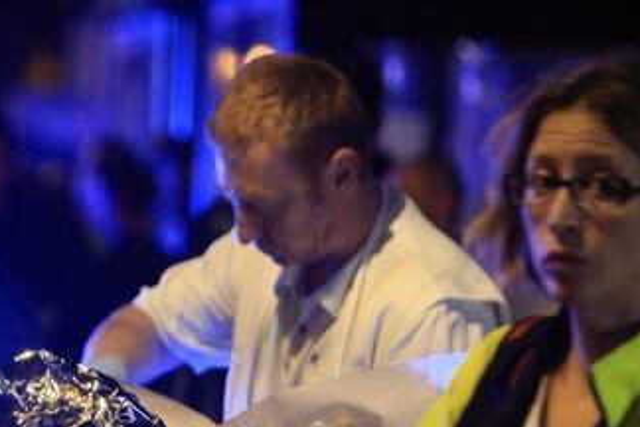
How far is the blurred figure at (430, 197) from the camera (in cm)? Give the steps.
Endpoints: (397, 167), (459, 233)
Physical size ≈ 31.2 cm
Apparent size = √((459 − 397)² + (233 − 167)²) = 91 px
Focal length ≈ 5070 px
Depth = focal length × physical size ÷ apparent size = 5070 × 31.2 ÷ 91 = 1738.3 cm
